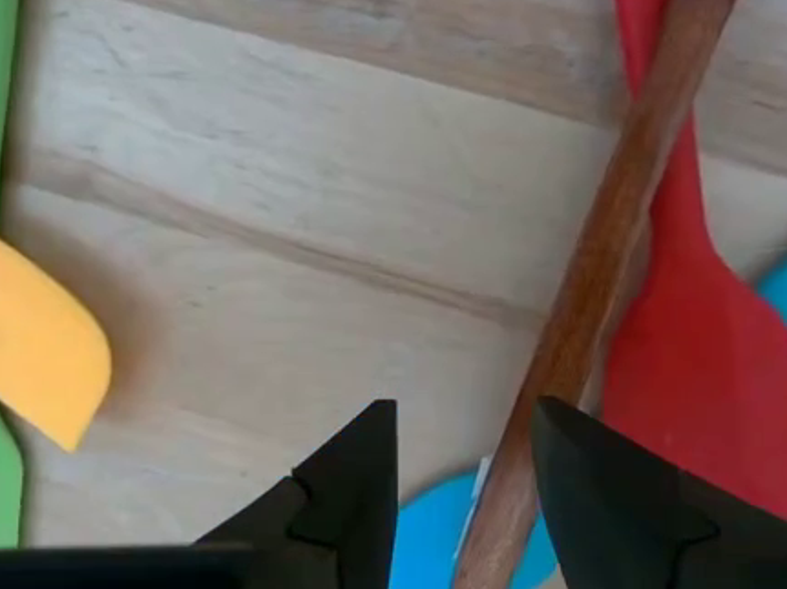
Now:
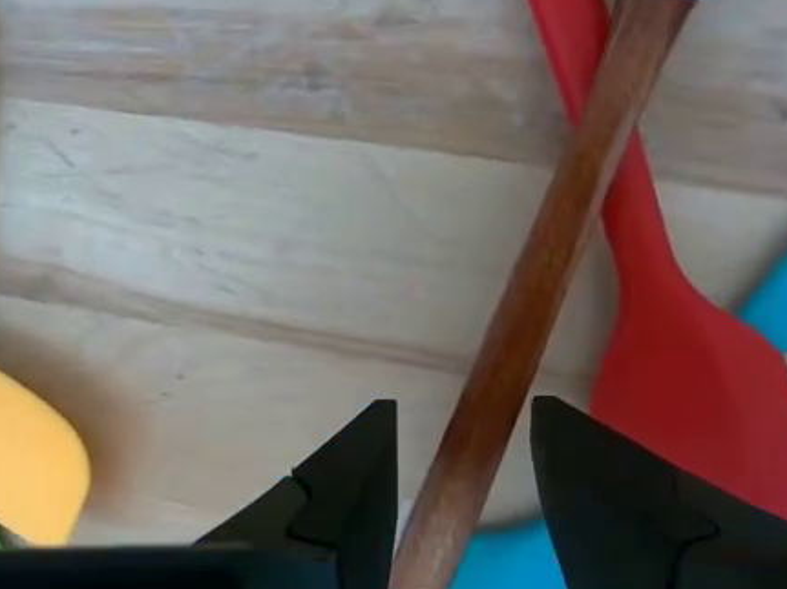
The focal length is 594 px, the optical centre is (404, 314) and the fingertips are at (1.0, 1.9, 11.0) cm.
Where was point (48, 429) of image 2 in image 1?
[73, 325]
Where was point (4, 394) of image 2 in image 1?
[32, 285]
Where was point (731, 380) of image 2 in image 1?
[745, 348]
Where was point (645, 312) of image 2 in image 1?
[675, 276]
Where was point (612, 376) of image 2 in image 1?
[633, 342]
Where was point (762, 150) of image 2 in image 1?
out of view
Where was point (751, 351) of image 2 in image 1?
[765, 328]
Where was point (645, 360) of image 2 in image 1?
[669, 321]
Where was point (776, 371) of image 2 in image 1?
[784, 349]
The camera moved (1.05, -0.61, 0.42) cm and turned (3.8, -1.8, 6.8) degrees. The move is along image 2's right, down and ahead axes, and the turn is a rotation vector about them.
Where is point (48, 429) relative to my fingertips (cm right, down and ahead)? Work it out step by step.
In image 1: (73, 325)
Lens distortion: small
Corrected for the turn = (73, 325) rotated by (-3.8, 1.8, -6.8) degrees = (101, 402)
Parallax in x = 101 − 48 = 53 px
Pixels from centre = 101 − 404 = -303 px
Depth = (focal length × move right − pixels from centre × move ahead) ÷ parallax = (594 × 1.05 − (-303) × 0.42) ÷ 53 = (623.7 − (-127.26)) ÷ 53 = 750.96 ÷ 53 = 14.2 cm
Right of the camera = (x − centre x) × depth ÷ focal length = (48 − 404) × 14.2 ÷ 594 = -8.5 cm
Down from the camera = (y − centre y) × depth ÷ focal length = (429 − 314) × 14.2 ÷ 594 = 2.7 cm
Offset = (right, down, depth) − fingertips = (-8.5, 2.7, 14.2) − (1.0, 1.9, 11.0) = (-9.5, 0.8, 3.2) cm
Between the fingers? no
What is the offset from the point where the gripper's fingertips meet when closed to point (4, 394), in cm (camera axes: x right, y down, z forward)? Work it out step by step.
In image 1: (32, 285)
Lens distortion: small
Corrected for the turn = (32, 285) rotated by (-3.8, 1.8, -6.8) degrees = (58, 367)
Parallax in x = 58 − 4 = 54 px
Pixels from centre = 58 − 404 = -346 px
Depth = (focal length × move right − pixels from centre × move ahead) ÷ parallax = (594 × 1.05 − (-346) × 0.42) ÷ 54 = (623.7 − (-145.32)) ÷ 54 = 769.02 ÷ 54 = 14.2 cm
Right of the camera = (x − centre x) × depth ÷ focal length = (4 − 404) × 14.2 ÷ 594 = -9.6 cm
Down from the camera = (y − centre y) × depth ÷ focal length = (394 − 314) × 14.2 ÷ 594 = 1.9 cm
Offset = (right, down, depth) − fingertips = (-9.6, 1.9, 14.2) − (1.0, 1.9, 11.0) = (-10.6, 0.0, 3.2) cm
Between the fingers? no
